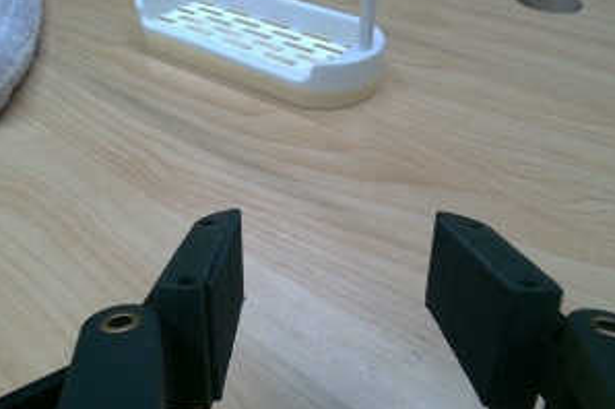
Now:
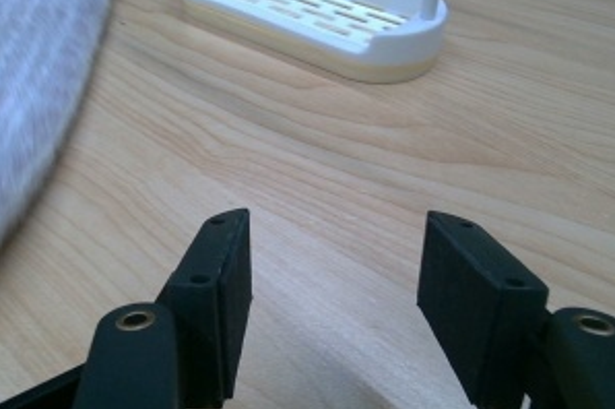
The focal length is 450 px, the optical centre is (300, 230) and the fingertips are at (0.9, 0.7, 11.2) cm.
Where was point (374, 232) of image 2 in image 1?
[305, 249]
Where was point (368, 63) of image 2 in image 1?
[313, 90]
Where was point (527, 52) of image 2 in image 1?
[464, 78]
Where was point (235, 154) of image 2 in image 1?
[180, 178]
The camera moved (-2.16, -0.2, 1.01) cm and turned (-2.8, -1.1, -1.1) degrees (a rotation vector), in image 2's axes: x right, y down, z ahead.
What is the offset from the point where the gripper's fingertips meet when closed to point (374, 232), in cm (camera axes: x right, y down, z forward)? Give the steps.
Match in image 1: (305, 249)
Lens distortion: small
Corrected for the turn = (305, 249) rotated by (2.8, 1.1, 1.1) degrees = (313, 227)
Parallax in x = 313 − 374 = -61 px
Pixels from centre = 313 − 300 = 13 px
Depth = (focal length × move right − pixels from centre × move ahead) ÷ parallax = (450 × (-2.16) − 13 × 1.01) ÷ (-61) = (-972 − 13.13) ÷ (-61) = -985.13 ÷ (-61) = 16.1 cm
Right of the camera = (x − centre x) × depth ÷ focal length = (374 − 300) × 16.1 ÷ 450 = 2.6 cm
Down from the camera = (y − centre y) × depth ÷ focal length = (232 − 230) × 16.1 ÷ 450 = 0.1 cm
From the fingertips = (right, down, depth) − fingertips = (2.6, 0.1, 16.1) − (0.9, 0.7, 11.2) = (1.7, -0.6, 4.9) cm
Is that point where the fingertips would close? no
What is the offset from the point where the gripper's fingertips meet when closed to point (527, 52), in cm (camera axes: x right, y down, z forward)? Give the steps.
Match in image 1: (464, 78)
Lens distortion: small
Corrected for the turn = (464, 78) rotated by (2.8, 1.1, 1.1) degrees = (480, 55)
Parallax in x = 480 − 527 = -47 px
Pixels from centre = 480 − 300 = 180 px
Depth = (focal length × move right − pixels from centre × move ahead) ÷ parallax = (450 × (-2.16) − 180 × 1.01) ÷ (-47) = (-972 − 181.8) ÷ (-47) = -1153.8 ÷ (-47) = 24.5 cm
Right of the camera ≈ 12.5 cm
Down from the camera ≈ -9.8 cm
From the fingertips = (right, down, depth) − fingertips = (12.5, -9.8, 24.5) − (0.9, 0.7, 11.2) = (11.6, -10.5, 13.3) cm
Is that point where the fingertips would close? no
